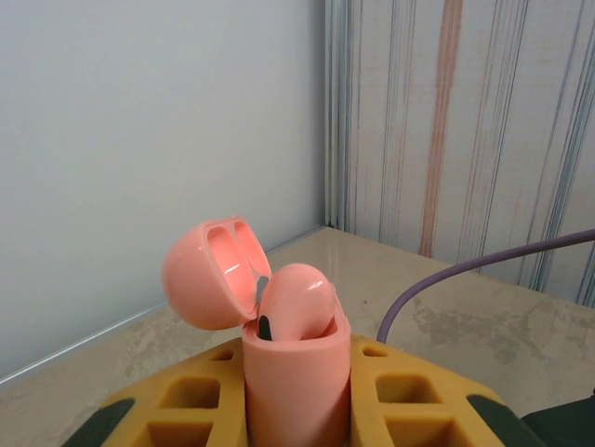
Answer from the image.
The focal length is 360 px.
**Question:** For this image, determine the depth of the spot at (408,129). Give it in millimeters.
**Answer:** It's roughly 779 mm from the lens.

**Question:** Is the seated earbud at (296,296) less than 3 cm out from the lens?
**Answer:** No.

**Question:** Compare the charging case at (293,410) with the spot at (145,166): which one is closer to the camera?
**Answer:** The charging case at (293,410) is nearer the lens.

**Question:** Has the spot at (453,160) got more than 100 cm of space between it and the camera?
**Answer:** No.

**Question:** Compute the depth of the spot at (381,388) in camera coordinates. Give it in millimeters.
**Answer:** Its depth is about 72 mm.

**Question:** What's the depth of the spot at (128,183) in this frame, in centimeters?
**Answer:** Its depth is about 62.5 cm.

